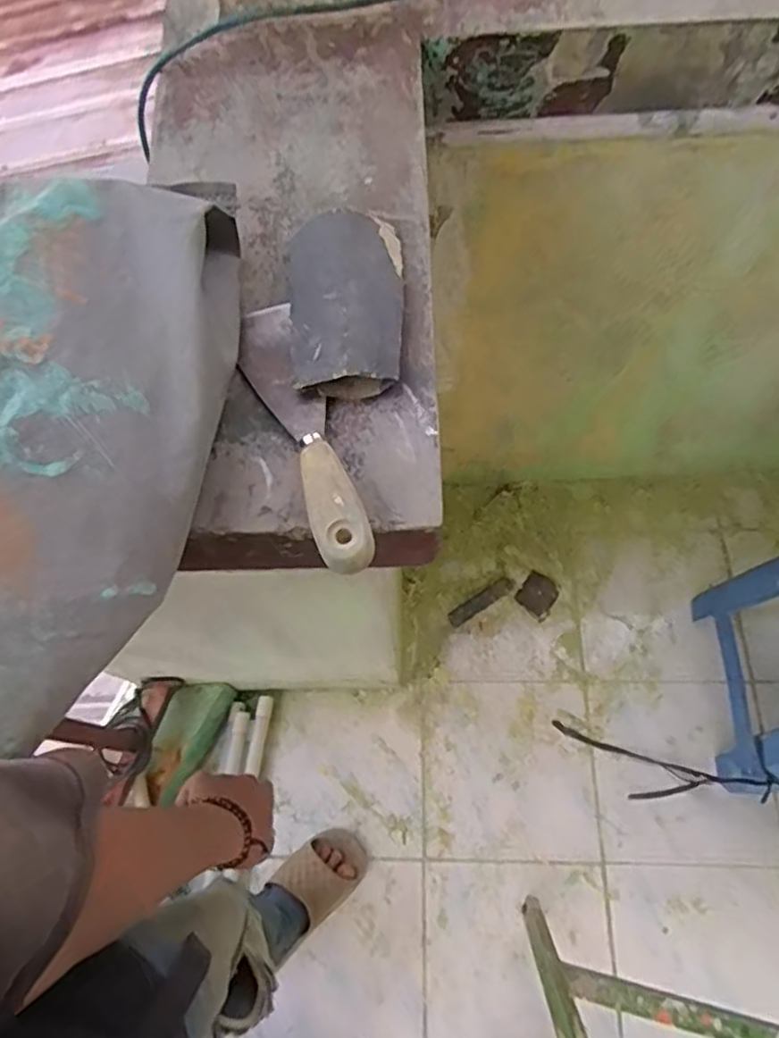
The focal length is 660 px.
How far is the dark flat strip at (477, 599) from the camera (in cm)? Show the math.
Edges: (448, 623), (512, 580)
Real size ≈ 14.8 cm
Size in pixels = √((512 - 448)² + (623 - 580)²) = 77 px
Depth = focal length · real size / size in pixels = 660 · 14.8 / 77 = 126.9 cm
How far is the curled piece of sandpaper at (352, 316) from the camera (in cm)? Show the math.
Edges: (343, 210), (350, 400)
Real size ≈ 12.6 cm
Size in pixels = √((350 - 343)² + (400 - 210)²) = 190 px
Depth = focal length · real size / size in pixels = 660 · 12.6 / 190 = 43.8 cm
